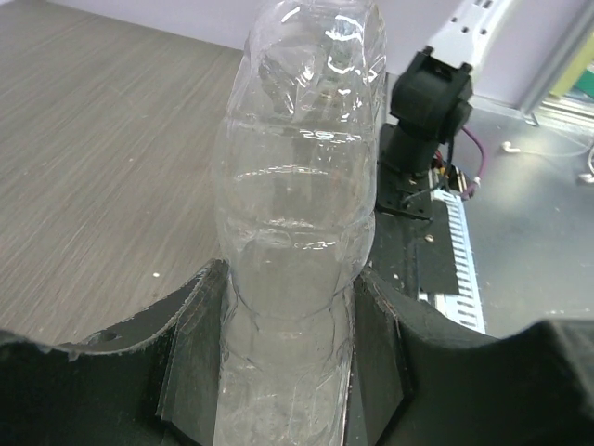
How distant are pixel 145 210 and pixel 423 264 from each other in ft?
1.00

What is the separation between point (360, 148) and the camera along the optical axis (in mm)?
116

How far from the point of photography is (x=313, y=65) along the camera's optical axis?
106 mm

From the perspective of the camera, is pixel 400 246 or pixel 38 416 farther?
pixel 400 246

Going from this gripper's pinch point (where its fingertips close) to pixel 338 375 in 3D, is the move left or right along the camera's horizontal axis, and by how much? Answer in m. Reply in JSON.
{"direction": "right", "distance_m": 0.018}

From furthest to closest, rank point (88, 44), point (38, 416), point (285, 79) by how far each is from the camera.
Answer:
point (88, 44), point (285, 79), point (38, 416)

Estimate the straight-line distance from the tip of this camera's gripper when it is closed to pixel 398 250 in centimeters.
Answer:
28.2

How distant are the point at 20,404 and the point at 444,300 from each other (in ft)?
1.25

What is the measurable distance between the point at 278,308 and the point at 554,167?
62.9 cm

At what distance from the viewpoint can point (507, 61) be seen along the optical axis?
2.140 ft

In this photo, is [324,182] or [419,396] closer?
[419,396]

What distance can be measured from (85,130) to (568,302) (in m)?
0.60

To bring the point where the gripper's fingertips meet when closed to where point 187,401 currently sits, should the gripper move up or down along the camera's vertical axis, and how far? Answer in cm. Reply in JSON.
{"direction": "down", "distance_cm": 2.1}

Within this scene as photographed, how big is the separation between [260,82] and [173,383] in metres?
0.08

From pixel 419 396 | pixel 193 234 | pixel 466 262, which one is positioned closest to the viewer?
pixel 419 396

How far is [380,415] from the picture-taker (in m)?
0.09

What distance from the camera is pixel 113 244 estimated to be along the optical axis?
0.35m

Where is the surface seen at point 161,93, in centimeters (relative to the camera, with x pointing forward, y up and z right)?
(54.1, 19.6, -20.4)

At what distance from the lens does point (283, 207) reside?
0.379ft

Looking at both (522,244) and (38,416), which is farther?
(522,244)

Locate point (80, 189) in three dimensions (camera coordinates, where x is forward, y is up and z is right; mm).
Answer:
(389, 39, -234)

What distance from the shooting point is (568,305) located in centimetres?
39.0

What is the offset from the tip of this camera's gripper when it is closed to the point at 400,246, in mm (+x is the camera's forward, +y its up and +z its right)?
(261, -6, 119)

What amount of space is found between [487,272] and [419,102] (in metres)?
0.20

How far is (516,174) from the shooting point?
21.57 inches

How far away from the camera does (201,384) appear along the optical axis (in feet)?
0.30

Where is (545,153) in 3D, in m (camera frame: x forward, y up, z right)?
(0.602, 0.119, 0.413)
